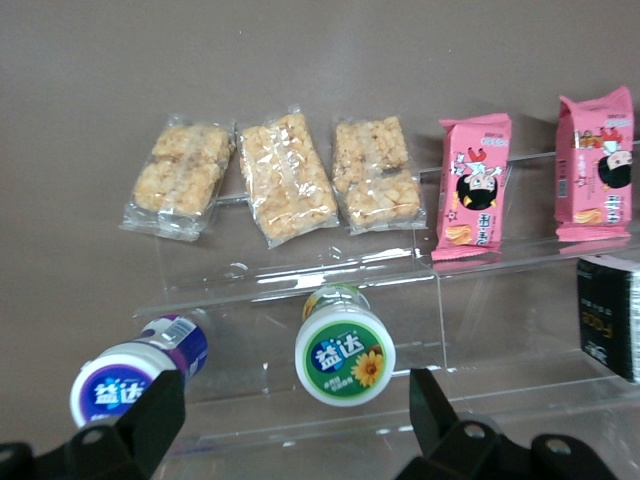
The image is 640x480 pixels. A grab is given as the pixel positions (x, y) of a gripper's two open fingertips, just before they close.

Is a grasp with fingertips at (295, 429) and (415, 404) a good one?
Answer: No

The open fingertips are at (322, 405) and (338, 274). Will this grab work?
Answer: Yes

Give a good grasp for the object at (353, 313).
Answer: [[280, 353], [403, 331]]

